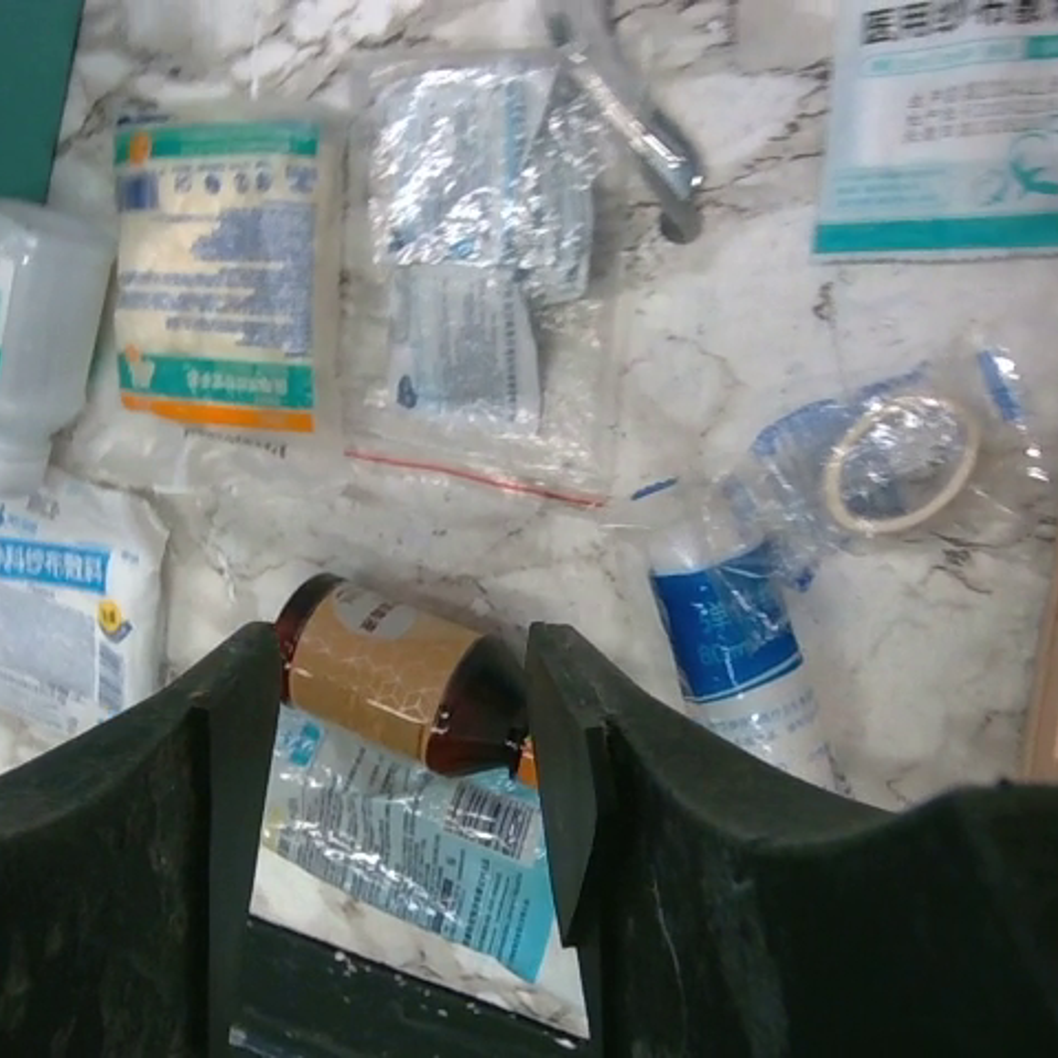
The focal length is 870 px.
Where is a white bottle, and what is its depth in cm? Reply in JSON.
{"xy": [38, 263], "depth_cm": 27.4}
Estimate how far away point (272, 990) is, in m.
0.36
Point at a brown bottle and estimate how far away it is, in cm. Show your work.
Location: (430, 688)
Edges: (377, 744), (427, 615)
Span in pixels = √((427 - 377)² + (744 - 615)²) = 138 px
Real span ≈ 4.0 cm
Depth = focal length · real span / span in pixels = 870 · 4.0 / 138 = 25.2 cm
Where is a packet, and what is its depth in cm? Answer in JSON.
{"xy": [73, 618], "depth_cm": 33.3}
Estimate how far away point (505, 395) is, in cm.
25.5
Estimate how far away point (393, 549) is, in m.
0.29
